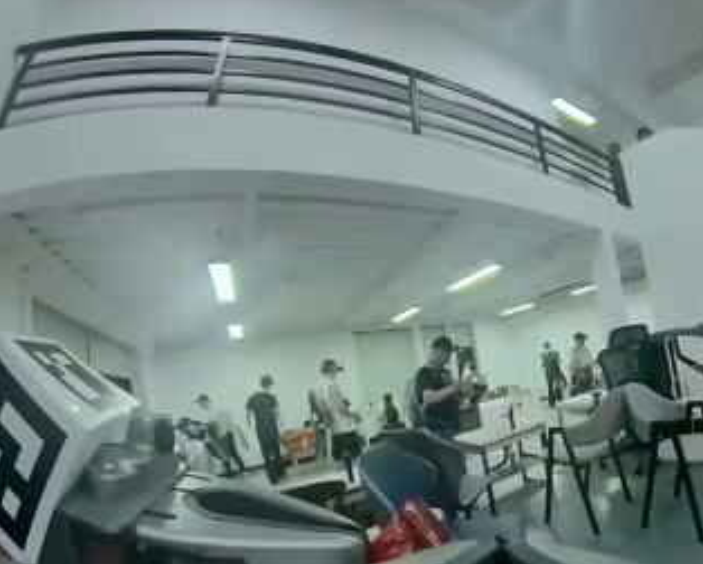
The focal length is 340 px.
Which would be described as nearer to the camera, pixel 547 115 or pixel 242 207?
pixel 242 207

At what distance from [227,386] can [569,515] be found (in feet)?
20.853

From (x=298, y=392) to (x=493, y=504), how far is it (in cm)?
562.8

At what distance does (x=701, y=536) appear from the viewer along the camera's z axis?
0.670 meters

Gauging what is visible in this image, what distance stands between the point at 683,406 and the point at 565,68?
5.353 metres

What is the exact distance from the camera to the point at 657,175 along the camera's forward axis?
10.736 ft

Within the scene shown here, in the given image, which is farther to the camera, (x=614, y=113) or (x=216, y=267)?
(x=614, y=113)

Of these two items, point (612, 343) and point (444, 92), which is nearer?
point (612, 343)

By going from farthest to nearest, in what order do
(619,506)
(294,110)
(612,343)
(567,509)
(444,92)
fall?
(444,92), (294,110), (612,343), (567,509), (619,506)

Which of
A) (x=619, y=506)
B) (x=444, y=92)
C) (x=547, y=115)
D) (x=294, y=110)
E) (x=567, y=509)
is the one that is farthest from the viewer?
(x=547, y=115)

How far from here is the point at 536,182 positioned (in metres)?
3.044

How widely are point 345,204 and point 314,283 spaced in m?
1.951

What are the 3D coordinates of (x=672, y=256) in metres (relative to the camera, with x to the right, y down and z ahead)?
(3.837, -0.588, 2.973)

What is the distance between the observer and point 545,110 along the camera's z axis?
4204 mm

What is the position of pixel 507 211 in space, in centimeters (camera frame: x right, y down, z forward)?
(141.3, -73.4, 303.2)

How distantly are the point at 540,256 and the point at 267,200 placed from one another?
3.823 m

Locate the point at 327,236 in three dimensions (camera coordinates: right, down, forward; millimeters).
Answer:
(-258, -493, 3908)

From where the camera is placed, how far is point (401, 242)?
4119 millimetres

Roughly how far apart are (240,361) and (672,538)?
22.878 ft

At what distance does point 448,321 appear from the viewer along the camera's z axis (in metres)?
6.650

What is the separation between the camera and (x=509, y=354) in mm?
6269

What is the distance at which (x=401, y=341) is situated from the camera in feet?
23.795

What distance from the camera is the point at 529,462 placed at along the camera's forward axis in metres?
2.357
